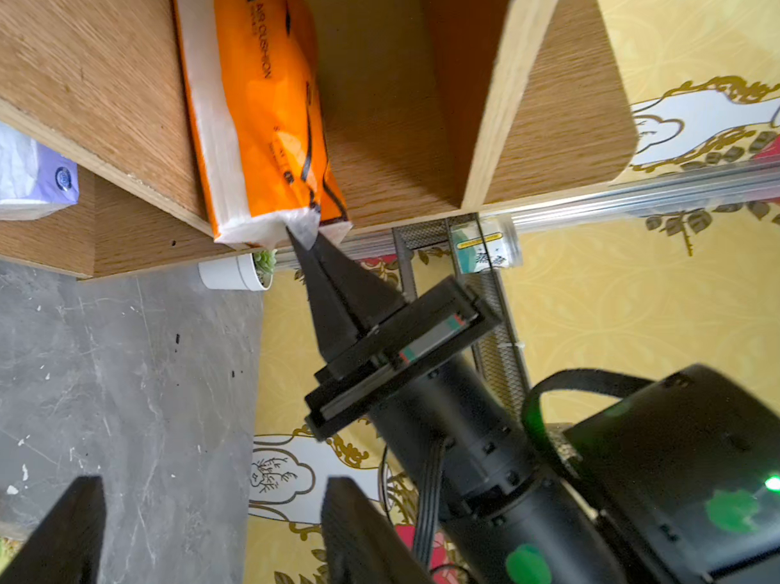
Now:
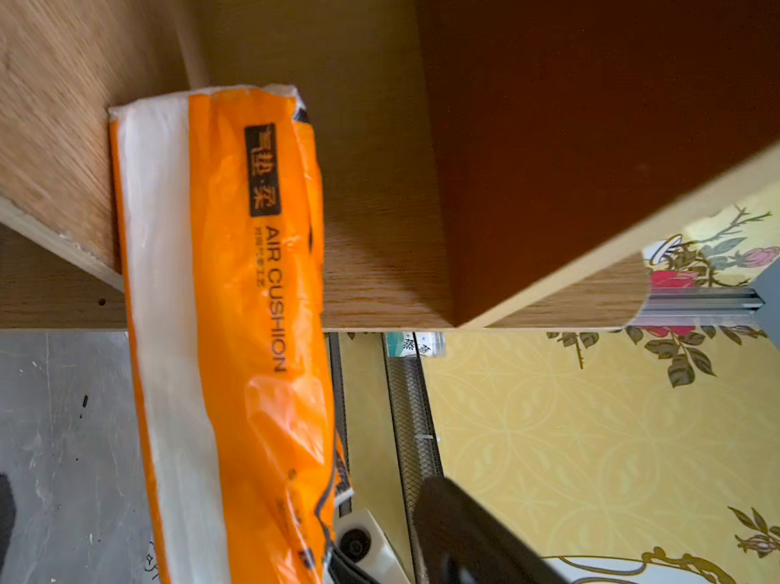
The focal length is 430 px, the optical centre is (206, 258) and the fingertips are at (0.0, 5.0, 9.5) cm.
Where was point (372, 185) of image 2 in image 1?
[380, 103]
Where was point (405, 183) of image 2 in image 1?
[408, 96]
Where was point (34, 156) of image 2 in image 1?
[105, 127]
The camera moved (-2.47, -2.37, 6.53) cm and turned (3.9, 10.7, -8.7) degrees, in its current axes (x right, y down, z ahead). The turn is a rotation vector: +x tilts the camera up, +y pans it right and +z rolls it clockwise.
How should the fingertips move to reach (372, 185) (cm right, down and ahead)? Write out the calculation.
In image 1: (380, 103)
Lens distortion: small
With the camera's turn undone = (380, 103) rotated by (-3.9, -10.7, 8.7) degrees = (307, 163)
Disparity in x = 307 - 372 = -65 px
Pixels from centre = 307 - 206 = 101 px
Depth = (focal length × move right - pixels from centre × move ahead) / disparity = (430 × (-2.47) - 101 × 6.53) / (-65) = (-1062.1 - 659.53) / (-65) = -1721.63 / (-65) = 26.5 cm
Right of the camera ≈ 10.2 cm
Down from the camera ≈ -4.2 cm
Offset = (right, down, depth) - fingertips = (10.2, -4.2, 26.5) - (0.0, 5.0, 9.5) = (10.2, -9.2, 17.0) cm
Would the fingertips close on that exact spot? no
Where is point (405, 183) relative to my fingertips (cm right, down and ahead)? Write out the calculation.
In image 1: (408, 96)
Lens distortion: small
With the camera's turn undone = (408, 96) rotated by (-3.9, -10.7, 8.7) degrees = (332, 162)
Disparity in x = 332 - 405 = -73 px
Pixels from centre = 332 - 206 = 126 px
Depth = (focal length × move right - pixels from centre × move ahead) / disparity = (430 × (-2.47) - 126 × 6.53) / (-73) = (-1062.1 - 822.78) / (-73) = -1884.88 / (-73) = 25.8 cm
Right of the camera ≈ 11.9 cm
Down from the camera ≈ -4.2 cm
Offset = (right, down, depth) - fingertips = (11.9, -4.2, 25.8) - (0.0, 5.0, 9.5) = (11.9, -9.2, 16.3) cm
Would the fingertips close on that exact spot? no
